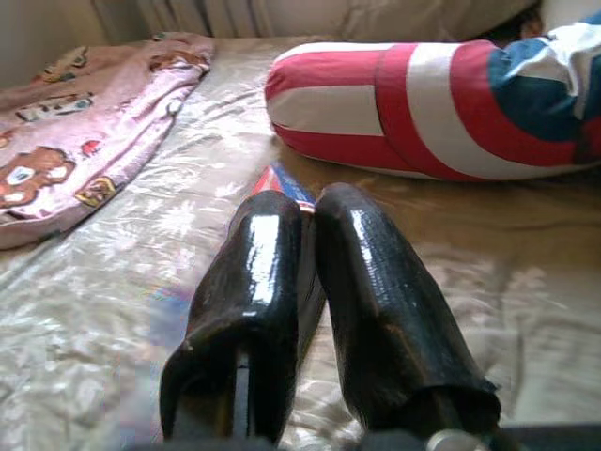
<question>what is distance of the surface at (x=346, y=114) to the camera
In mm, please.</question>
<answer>approx. 605 millimeters</answer>
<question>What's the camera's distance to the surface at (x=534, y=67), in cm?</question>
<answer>approx. 49.8 centimeters</answer>
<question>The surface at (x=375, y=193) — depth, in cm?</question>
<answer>approx. 65.3 centimeters</answer>
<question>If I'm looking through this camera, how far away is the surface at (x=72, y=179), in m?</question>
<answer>approx. 0.790 meters</answer>
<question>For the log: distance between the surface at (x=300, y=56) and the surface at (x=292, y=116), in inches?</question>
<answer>approx. 4.3 inches</answer>
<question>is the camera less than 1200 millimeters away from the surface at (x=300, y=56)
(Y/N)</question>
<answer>Y</answer>
